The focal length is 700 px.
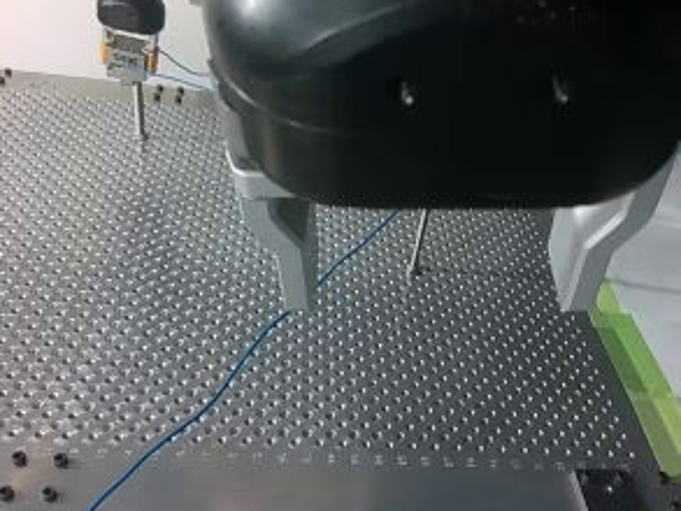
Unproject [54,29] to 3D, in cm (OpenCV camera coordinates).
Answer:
(-57.4, -45.7, 147.7)

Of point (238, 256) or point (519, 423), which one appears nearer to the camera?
point (519, 423)

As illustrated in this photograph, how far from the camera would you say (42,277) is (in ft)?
2.352

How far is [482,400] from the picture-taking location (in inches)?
25.54

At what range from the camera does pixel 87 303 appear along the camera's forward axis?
0.693 m

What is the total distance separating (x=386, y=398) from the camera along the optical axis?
2.098ft

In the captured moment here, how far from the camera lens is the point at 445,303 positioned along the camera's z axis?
0.757 m

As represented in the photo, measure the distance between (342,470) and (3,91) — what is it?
75.3cm

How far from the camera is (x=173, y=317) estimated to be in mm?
691

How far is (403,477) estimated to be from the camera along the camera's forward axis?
573 mm

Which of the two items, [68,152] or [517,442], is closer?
[517,442]

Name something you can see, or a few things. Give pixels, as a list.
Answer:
- cable [240,363]

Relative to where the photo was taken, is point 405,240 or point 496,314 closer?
point 496,314

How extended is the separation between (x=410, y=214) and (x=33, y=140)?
1.578 ft

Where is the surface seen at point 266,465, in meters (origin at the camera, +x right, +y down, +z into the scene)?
(-0.059, 0.169, 0.568)

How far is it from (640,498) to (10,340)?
22.15 inches

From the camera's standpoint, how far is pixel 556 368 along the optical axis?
27.39 inches

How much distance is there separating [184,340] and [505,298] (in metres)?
0.347
